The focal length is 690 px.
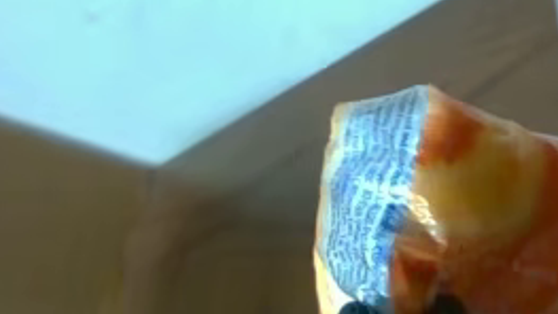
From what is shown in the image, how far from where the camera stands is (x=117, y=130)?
0.827 meters

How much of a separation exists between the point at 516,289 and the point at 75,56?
1.996ft

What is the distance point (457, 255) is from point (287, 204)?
0.425m

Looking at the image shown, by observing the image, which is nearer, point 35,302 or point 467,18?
point 467,18

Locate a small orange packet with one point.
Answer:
(491, 268)

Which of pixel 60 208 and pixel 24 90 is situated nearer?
pixel 24 90

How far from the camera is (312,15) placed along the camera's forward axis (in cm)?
46.7

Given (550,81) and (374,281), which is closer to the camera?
(374,281)

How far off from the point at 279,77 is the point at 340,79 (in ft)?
0.270

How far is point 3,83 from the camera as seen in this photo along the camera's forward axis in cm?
77.7

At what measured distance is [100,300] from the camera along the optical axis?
0.870 m

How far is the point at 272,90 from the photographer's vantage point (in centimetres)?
60.6

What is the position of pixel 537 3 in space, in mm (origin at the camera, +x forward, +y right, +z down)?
(330, 131, -78)

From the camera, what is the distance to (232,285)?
1.835 ft

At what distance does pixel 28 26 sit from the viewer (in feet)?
2.038

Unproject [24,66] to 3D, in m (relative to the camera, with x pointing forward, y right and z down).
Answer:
(0.713, -0.244, -0.090)

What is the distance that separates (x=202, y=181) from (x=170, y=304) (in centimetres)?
12.2

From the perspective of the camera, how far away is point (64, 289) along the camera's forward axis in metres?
0.859
